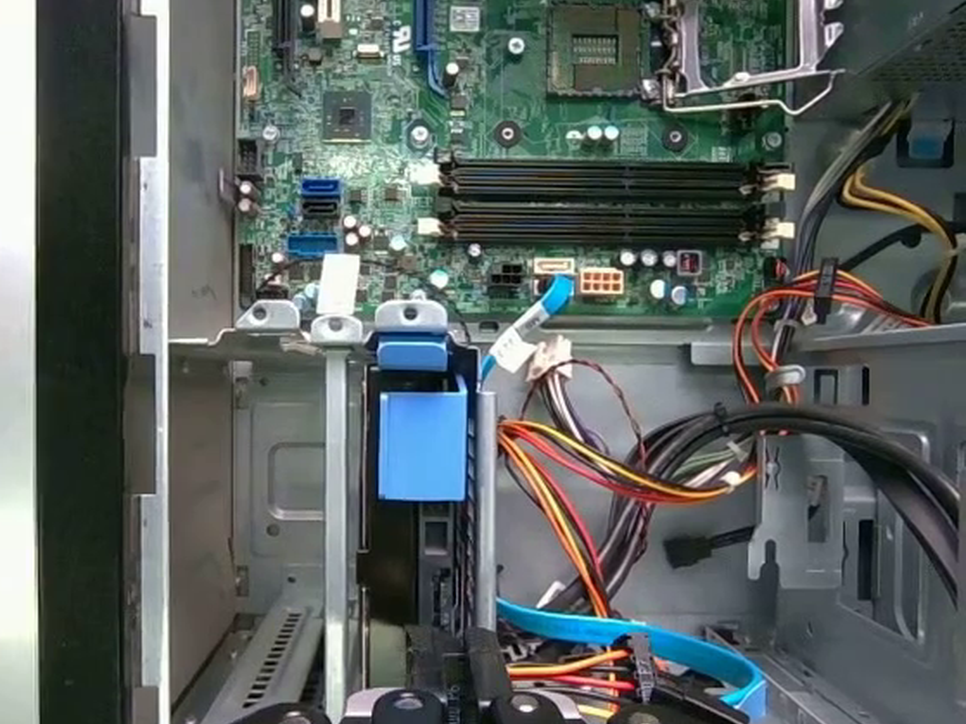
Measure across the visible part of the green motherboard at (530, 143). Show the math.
Physical size ≈ 24.4 cm
Opposite edges: (239, 143), (783, 143)
Size in pixels = 783 - 239 = 544 px
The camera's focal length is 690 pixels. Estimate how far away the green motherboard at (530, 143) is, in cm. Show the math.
Distance = focal length × physical size / size in pixels = 690 × 24.4 / 544 = 30.9 cm
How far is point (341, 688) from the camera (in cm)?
17.2
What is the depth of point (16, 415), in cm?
32.5
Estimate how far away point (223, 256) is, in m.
0.297
